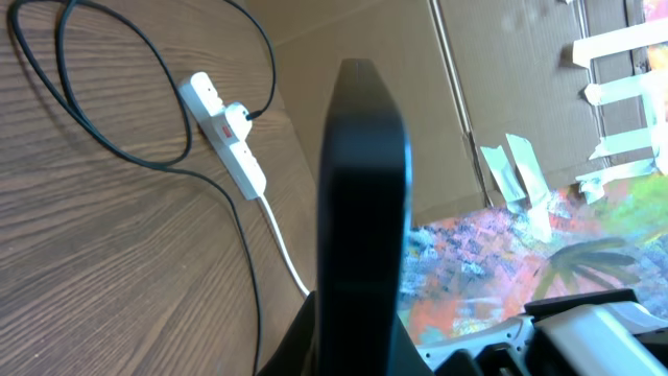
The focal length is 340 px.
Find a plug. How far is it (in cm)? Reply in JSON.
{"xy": [225, 126], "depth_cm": 47.2}
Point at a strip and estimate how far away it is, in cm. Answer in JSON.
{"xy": [645, 34], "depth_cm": 78.6}
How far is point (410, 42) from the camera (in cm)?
85.2
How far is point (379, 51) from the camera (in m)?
0.87
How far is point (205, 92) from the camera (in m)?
0.48
